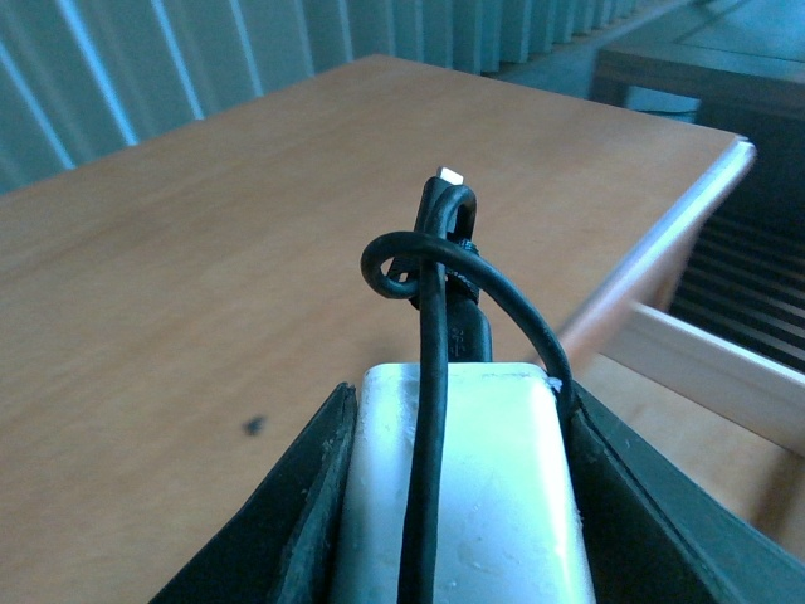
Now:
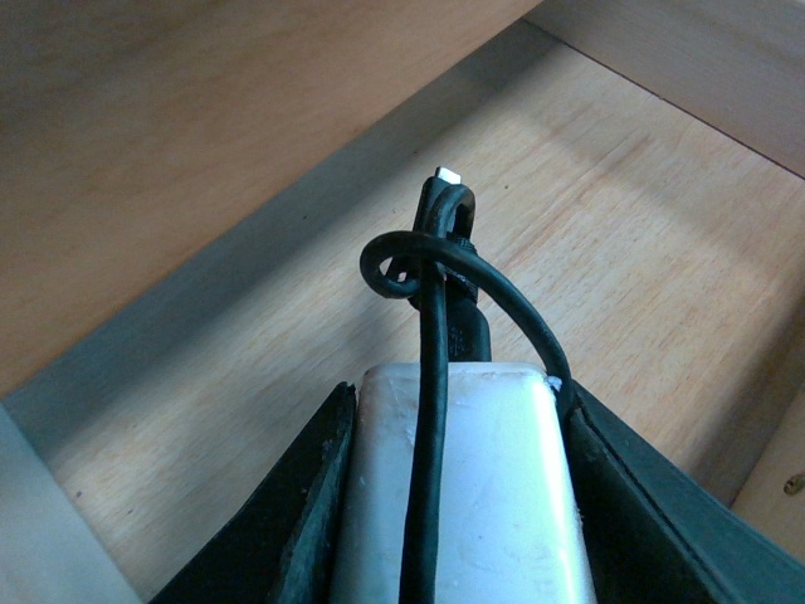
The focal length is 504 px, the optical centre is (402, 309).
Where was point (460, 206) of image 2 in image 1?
on the gripper
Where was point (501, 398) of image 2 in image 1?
moved
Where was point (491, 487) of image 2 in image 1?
moved
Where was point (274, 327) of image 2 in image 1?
hidden
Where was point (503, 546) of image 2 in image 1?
moved
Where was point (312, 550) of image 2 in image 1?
on the gripper
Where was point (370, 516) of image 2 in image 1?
moved
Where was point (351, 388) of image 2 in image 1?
on the gripper
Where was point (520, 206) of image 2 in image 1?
hidden
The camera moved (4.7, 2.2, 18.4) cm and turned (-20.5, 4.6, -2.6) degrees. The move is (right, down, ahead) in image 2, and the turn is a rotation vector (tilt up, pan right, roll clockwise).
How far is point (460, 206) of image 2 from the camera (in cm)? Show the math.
Same point in image 1: it moves with the camera, so can't triangulate
Depth by eye ≈ 11.6 cm
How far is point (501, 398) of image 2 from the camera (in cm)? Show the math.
Same point in image 1: it moved, so can't triangulate
Depth by eye ≈ 8.5 cm
